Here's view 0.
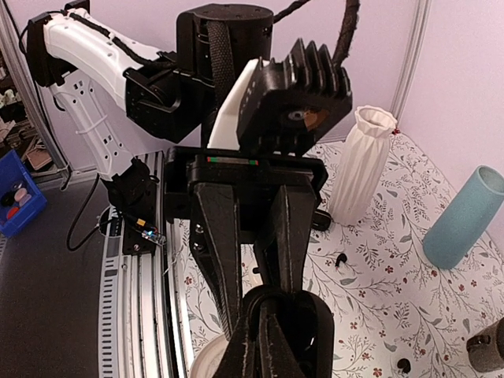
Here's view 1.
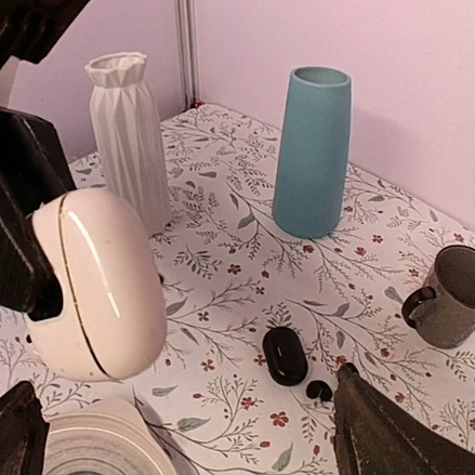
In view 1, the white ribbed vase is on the left.
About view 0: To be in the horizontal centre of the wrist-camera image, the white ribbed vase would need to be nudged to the left.
